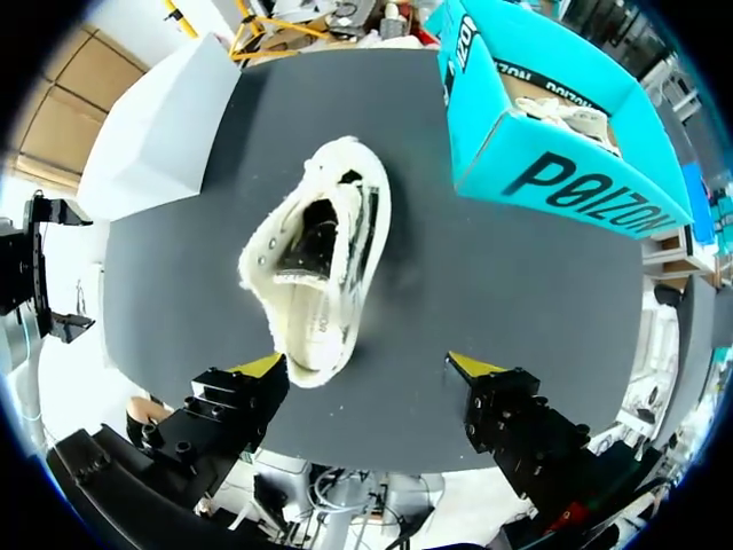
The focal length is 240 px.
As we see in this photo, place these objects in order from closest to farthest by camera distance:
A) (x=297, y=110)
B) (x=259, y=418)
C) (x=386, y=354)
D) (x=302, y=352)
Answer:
(x=259, y=418) → (x=302, y=352) → (x=386, y=354) → (x=297, y=110)

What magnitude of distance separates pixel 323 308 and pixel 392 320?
7.6 cm

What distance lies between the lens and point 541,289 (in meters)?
0.25

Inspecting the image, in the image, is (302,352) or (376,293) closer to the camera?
(302,352)

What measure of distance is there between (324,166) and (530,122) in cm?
17.7

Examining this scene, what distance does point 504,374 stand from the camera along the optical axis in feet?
0.26

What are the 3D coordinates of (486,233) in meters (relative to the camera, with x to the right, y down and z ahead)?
(0.139, -0.046, 0.259)

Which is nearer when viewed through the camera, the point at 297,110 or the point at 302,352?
the point at 302,352

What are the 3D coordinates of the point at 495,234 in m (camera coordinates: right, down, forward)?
(0.151, -0.045, 0.258)

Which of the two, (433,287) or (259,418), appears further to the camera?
(433,287)

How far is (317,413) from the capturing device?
0.858 ft

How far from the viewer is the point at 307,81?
301 mm

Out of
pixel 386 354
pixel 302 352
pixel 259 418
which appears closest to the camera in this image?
pixel 259 418

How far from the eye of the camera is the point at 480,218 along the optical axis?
0.26 metres

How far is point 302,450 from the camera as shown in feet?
0.85

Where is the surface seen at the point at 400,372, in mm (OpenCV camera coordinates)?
(36, 114, 257)

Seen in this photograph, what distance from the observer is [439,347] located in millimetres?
255

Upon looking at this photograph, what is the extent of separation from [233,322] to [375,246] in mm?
210

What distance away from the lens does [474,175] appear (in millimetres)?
212

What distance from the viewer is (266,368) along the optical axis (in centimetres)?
8.9

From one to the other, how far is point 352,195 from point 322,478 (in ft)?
3.71

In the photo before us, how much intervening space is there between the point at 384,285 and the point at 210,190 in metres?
0.30

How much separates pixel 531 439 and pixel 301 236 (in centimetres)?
21.4
